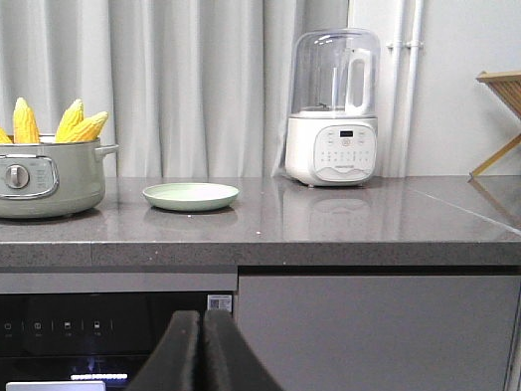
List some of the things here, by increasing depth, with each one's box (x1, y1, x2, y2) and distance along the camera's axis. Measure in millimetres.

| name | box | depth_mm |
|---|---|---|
| yellow corn cob | [61, 111, 108, 142] | 919 |
| yellow corn cob | [13, 98, 40, 143] | 984 |
| yellow corn cob | [56, 98, 84, 142] | 993 |
| white plate | [143, 183, 239, 212] | 1048 |
| white blender | [285, 29, 380, 186] | 1156 |

